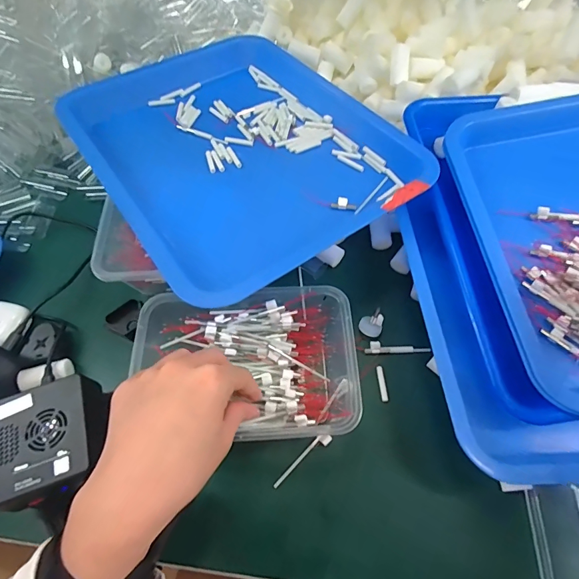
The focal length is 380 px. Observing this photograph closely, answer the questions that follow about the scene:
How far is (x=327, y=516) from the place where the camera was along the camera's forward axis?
29.1 cm

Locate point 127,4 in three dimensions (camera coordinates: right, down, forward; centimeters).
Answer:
(-21.8, -38.3, 51.5)

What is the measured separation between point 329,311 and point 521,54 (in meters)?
0.370

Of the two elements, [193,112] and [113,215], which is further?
[193,112]

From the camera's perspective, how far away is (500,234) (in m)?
0.337

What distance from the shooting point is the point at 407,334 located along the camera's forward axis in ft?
1.184

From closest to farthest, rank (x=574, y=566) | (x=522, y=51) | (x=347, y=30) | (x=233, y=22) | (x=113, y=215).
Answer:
1. (x=574, y=566)
2. (x=113, y=215)
3. (x=522, y=51)
4. (x=347, y=30)
5. (x=233, y=22)

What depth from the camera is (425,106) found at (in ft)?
1.320

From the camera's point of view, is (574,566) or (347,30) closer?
(574,566)

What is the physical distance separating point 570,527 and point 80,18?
2.409 ft

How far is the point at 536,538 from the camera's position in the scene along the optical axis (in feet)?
0.907

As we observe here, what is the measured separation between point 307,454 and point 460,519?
0.123m

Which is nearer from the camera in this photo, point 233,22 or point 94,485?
point 94,485

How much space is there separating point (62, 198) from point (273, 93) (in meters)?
0.287

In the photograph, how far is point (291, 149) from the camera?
0.401 meters

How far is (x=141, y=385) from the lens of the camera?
0.232m

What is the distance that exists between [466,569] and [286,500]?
0.447ft

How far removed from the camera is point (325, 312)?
32.5cm

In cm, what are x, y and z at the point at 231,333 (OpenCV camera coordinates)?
(-4.9, 3.7, 32.1)

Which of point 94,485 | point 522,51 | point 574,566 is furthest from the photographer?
point 522,51

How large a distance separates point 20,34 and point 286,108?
0.358m

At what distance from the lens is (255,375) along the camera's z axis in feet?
1.058

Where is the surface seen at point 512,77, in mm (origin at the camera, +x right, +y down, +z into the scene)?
(248, -235, 424)
